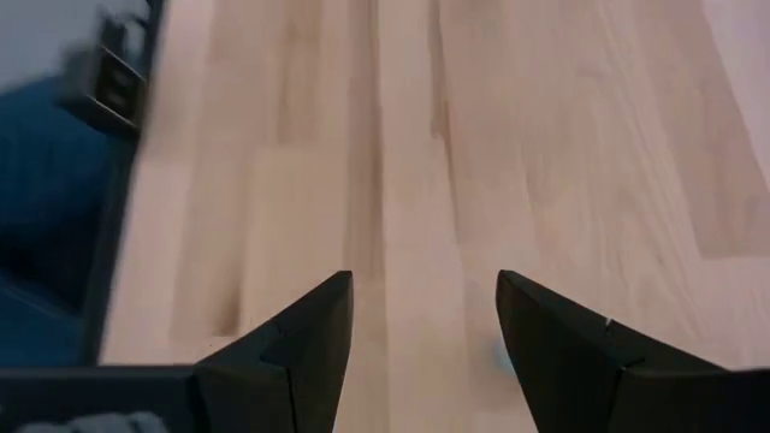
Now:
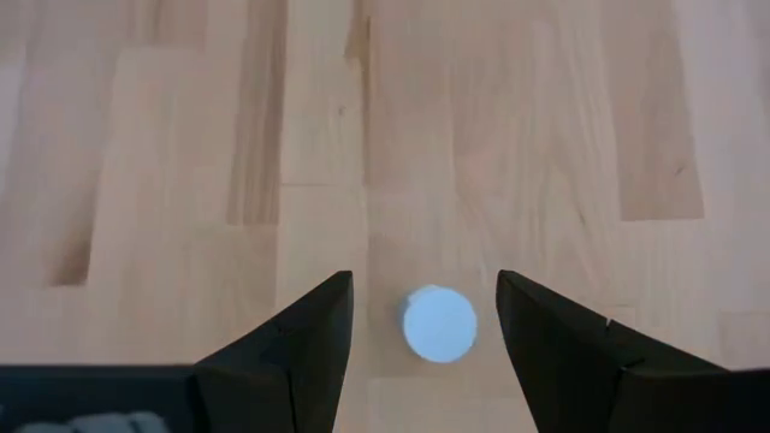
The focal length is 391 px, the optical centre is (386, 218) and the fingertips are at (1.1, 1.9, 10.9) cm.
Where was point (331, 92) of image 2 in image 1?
[421, 165]
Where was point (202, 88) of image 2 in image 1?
[319, 174]
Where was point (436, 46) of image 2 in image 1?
[505, 118]
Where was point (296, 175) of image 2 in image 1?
[398, 237]
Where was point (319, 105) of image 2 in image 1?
[412, 177]
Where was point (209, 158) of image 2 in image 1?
[328, 229]
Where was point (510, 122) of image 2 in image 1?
[579, 176]
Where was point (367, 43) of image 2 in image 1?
[447, 123]
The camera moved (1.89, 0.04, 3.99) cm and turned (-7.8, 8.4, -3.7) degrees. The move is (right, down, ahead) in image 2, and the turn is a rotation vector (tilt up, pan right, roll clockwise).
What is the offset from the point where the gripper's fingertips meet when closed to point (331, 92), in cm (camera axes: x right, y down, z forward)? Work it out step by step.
Match in image 1: (421, 165)
Lens distortion: small
Corrected for the turn = (421, 165) rotated by (7.8, -8.4, 3.7) degrees = (369, 110)
Shift in x = 369 − 331 = 38 px
Pixels from centre = 369 − 386 = -17 px
Depth = (focal length × move right − pixels from centre × move ahead) / shift = (391 × 1.89 − (-17) × 3.99) / 38 = (738.99 − (-67.83)) / 38 = 806.82 / 38 = 21.2 cm
Right of the camera = (x − centre x) × depth / focal length = (331 − 386) × 21.2 / 391 = -3.0 cm
Down from the camera = (y − centre y) × depth / focal length = (92 − 218) × 21.2 / 391 = -6.8 cm
From the fingertips = (right, down, depth) − fingertips = (-3.0, -6.8, 21.2) − (1.1, 1.9, 10.9) = (-4.1, -8.7, 10.3) cm
Between the fingers? no
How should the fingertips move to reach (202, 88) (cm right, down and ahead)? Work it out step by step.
Match in image 1: (319, 174)
Lens distortion: small
Corrected for the turn = (319, 174) rotated by (7.8, -8.4, 3.7) degrees = (260, 110)
Shift in x = 260 − 202 = 58 px
Pixels from centre = 260 − 386 = -126 px
Depth = (focal length × move right − pixels from centre × move ahead) / shift = (391 × 1.89 − (-126) × 3.99) / 58 = (738.99 − (-502.74)) / 58 = 1241.73 / 58 = 21.4 cm
Right of the camera = (x − centre x) × depth / focal length = (202 − 386) × 21.4 / 391 = -10.1 cm
Down from the camera = (y − centre y) × depth / focal length = (88 − 218) × 21.4 / 391 = -7.1 cm
From the fingertips = (right, down, depth) − fingertips = (-10.1, -7.1, 21.4) − (1.1, 1.9, 10.9) = (-11.2, -9.0, 10.5) cm
Between the fingers? no
